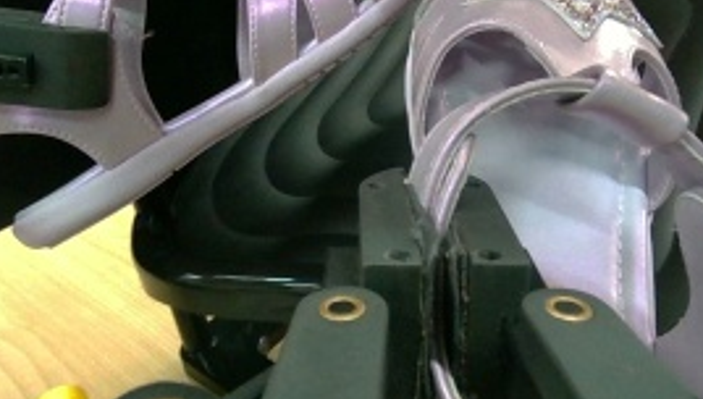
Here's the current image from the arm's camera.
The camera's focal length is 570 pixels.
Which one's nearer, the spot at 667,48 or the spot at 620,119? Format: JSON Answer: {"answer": "spot at 620,119"}
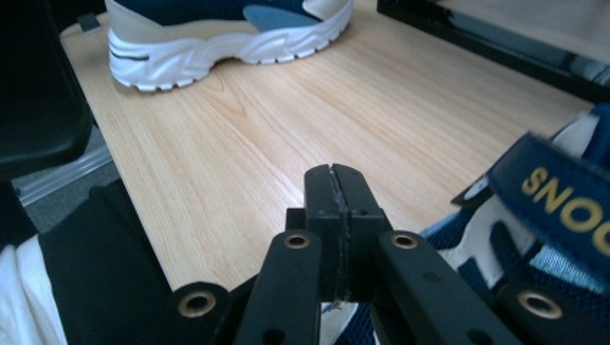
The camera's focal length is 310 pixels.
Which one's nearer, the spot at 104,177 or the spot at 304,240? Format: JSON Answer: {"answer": "spot at 304,240"}
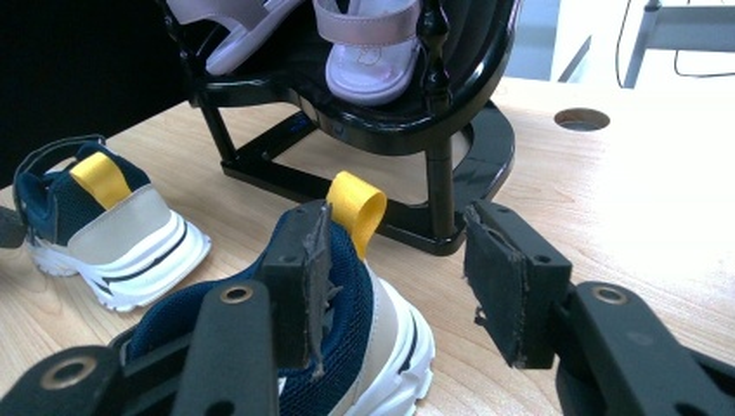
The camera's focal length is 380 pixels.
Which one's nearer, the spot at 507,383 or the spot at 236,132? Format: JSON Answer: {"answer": "spot at 507,383"}
